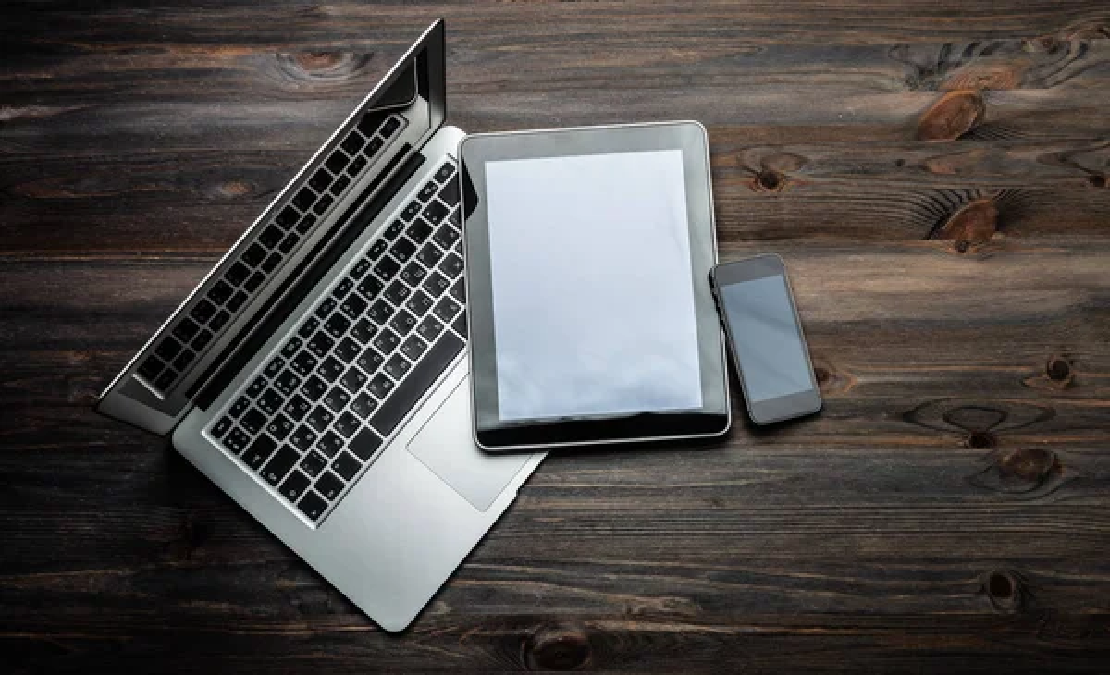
Between the laptop keyboard located at (x=357, y=357) and the smartphone located at (x=764, y=339), what's the distance? In centimeters, please.
30 cm
How far does the laptop located at (x=341, y=359) sit from the black keyboard key located at (x=417, y=383)? In centimeters, please.
6 cm
Distance from camera to the smartphone located at (x=764, y=339): does it exceed 60 cm? Reply YES or NO.
YES
